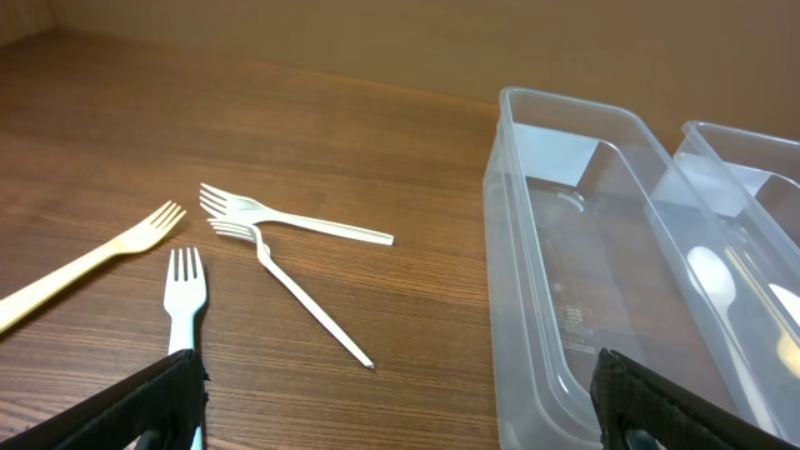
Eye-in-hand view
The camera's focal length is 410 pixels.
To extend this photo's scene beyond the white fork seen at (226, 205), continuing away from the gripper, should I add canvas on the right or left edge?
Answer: left
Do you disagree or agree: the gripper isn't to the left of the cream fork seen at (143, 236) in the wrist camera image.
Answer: agree
